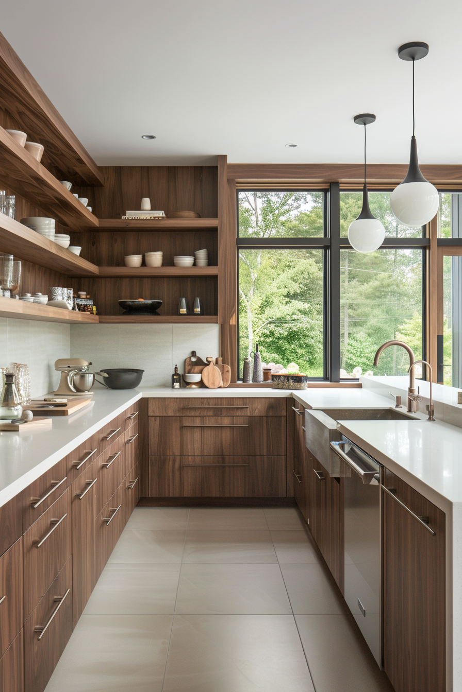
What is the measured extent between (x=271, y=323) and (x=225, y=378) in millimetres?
671

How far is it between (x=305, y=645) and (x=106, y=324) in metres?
2.93

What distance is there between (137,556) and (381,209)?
3.39 meters

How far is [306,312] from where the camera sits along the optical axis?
14.2 ft

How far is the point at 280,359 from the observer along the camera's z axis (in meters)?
4.33

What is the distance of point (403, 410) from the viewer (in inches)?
111

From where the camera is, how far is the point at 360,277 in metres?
4.30

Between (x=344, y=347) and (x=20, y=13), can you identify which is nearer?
(x=20, y=13)

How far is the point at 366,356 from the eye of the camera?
14.2 feet

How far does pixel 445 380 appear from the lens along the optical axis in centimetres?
426

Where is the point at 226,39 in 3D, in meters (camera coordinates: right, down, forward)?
(-0.02, -1.46, 2.34)

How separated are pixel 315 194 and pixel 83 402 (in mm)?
2695

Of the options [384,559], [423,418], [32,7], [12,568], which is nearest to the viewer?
[12,568]

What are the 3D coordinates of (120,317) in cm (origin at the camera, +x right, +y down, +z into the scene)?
(-89, -23, 398)

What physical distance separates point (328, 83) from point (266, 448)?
2.45 meters

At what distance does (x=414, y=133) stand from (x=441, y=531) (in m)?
3.06

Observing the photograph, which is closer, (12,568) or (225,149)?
(12,568)

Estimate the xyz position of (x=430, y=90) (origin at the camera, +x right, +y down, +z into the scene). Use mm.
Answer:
(1142, -1464, 2816)

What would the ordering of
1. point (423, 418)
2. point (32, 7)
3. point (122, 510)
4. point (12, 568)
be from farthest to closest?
point (122, 510) → point (423, 418) → point (32, 7) → point (12, 568)

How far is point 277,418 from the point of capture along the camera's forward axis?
3703 mm

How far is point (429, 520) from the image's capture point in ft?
4.34

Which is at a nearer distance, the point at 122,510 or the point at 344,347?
the point at 122,510

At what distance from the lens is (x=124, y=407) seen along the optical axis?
3.08 metres
